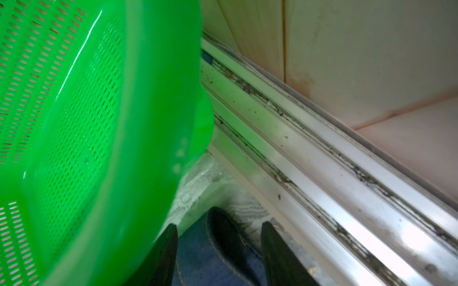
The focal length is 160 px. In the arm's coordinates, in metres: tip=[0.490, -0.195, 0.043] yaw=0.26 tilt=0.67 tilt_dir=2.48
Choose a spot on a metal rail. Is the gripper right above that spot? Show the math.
Metal rail: pixel (408, 242)
Going straight down, the gripper lands at: (236, 216)
Error right in the image ≈ 0.101 m
Error up in the image ≈ -0.005 m
Image right, in the arm's axes = (cos(yaw), sin(yaw)) = (cos(0.26), sin(0.26)) = (0.966, 0.257)
Image up, in the arm's axes = (-sin(yaw), cos(yaw)) = (-0.257, 0.966)
Move = error right × image right + error up × image up = 0.101 × (0.966, 0.257) + (-0.005) × (-0.257, 0.966) = (0.099, 0.021) m
Target = tip + move = (0.490, -0.195) + (0.099, 0.021) = (0.589, -0.174) m
Length of the move = √(0.099² + 0.021²) = 0.101 m
Lined up (within 0.02 m)? 0.101 ≥ 0.02, so no
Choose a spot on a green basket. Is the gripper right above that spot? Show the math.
Green basket: pixel (99, 123)
Going straight down, the gripper lands at: (236, 216)
Error right in the image ≈ -0.164 m
Error up in the image ≈ 0.073 m
Image right, in the arm's axes = (cos(yaw), sin(yaw)) = (cos(0.26), sin(0.26)) = (0.966, 0.257)
Image up, in the arm's axes = (-sin(yaw), cos(yaw)) = (-0.257, 0.966)
Move = error right × image right + error up × image up = -0.164 × (0.966, 0.257) + 0.073 × (-0.257, 0.966) = (-0.177, 0.028) m
Target = tip + move = (0.490, -0.195) + (-0.177, 0.028) = (0.313, -0.167) m
Length of the move = √((-0.177)² + 0.028²) = 0.179 m
Lined up (within 0.02 m)? 0.179 ≥ 0.02, so no
